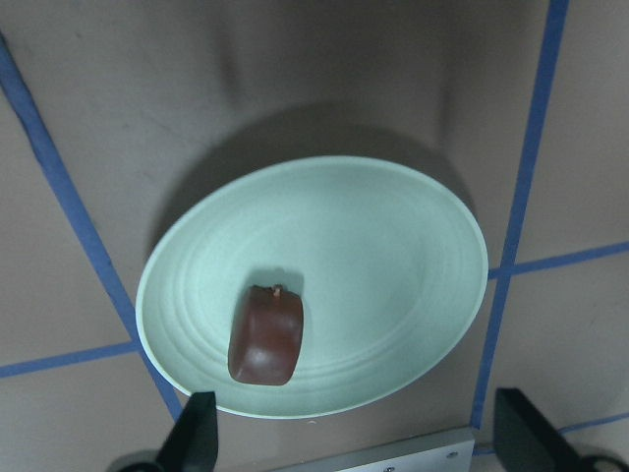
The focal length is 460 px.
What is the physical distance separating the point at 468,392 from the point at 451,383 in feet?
0.08

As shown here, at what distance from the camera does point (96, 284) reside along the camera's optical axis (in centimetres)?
25.6

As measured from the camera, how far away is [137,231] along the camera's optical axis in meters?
0.24

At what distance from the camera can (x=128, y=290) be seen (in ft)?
0.86

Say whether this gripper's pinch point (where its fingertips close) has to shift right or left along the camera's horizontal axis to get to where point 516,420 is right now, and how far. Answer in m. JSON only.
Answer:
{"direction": "right", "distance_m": 0.044}

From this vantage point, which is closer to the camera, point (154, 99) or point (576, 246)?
point (154, 99)

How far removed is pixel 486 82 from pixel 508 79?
12mm

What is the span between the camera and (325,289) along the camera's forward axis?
11.07 inches

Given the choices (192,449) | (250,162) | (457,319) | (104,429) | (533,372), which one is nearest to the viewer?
(192,449)

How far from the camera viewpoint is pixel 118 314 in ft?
0.89

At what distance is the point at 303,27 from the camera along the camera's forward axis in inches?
7.80

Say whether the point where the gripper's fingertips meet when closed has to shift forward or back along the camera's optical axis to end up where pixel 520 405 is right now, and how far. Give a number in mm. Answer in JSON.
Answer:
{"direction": "back", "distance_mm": 30}

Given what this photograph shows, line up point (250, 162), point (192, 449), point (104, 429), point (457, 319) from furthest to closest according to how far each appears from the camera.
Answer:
1. point (104, 429)
2. point (457, 319)
3. point (250, 162)
4. point (192, 449)

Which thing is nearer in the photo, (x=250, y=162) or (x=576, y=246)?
(x=250, y=162)

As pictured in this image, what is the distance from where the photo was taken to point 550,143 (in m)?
0.25

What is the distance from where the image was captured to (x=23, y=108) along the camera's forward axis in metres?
0.20

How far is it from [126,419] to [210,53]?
0.26 metres

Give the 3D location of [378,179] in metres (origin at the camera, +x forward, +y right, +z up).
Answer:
(0.227, 0.031, 0.029)

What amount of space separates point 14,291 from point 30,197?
6.3 centimetres

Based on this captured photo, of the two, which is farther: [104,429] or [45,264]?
[104,429]

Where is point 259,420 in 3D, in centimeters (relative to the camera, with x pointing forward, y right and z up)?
(35.1, -4.4, -14.1)

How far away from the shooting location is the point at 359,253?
10.62 inches

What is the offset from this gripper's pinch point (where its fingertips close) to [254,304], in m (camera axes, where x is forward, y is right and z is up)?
(0.101, -0.049, 0.019)

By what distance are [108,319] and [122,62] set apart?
5.95 inches

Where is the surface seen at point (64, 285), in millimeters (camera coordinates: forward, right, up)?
(253, -140, -27)

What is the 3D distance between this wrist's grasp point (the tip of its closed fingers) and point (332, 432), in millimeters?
239

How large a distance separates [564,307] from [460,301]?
0.335ft
